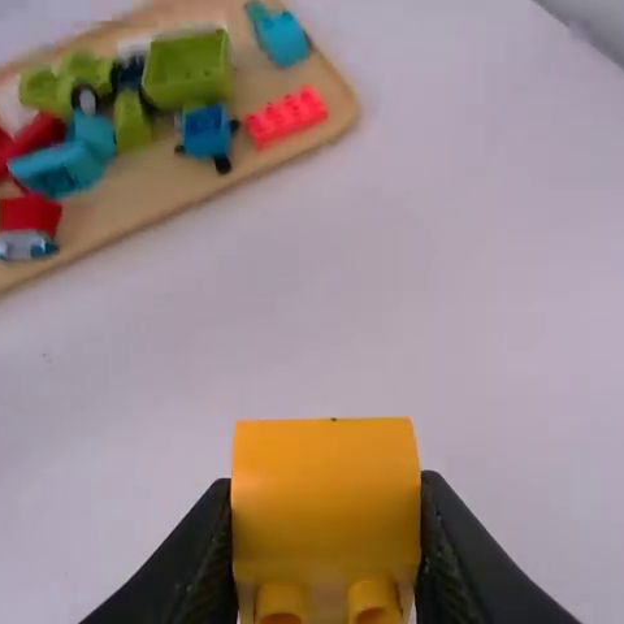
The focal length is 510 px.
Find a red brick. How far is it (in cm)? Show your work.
Location: (287, 115)
Edge pixels: (248, 133), (323, 100)
Apparent span = sqrt((323 - 248)**2 + (133 - 100)**2) = 82 px
Physical span ~ 6.6 cm
Depth = focal length * physical span / apparent span = 510 * 6.6 / 82 = 41.0 cm
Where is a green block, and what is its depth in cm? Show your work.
Location: (186, 70)
Edge pixels: (143, 74), (231, 64)
Apparent span = sqrt((231 - 143)**2 + (74 - 64)**2) = 89 px
Physical span ~ 7.0 cm
Depth = focal length * physical span / apparent span = 510 * 7.0 / 89 = 40.1 cm
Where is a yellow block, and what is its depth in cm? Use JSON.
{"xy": [328, 501], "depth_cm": 8.3}
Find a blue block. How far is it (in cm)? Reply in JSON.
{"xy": [282, 35], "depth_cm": 43.4}
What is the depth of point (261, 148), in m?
0.41
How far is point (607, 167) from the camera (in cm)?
35.9
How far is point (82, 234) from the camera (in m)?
0.39
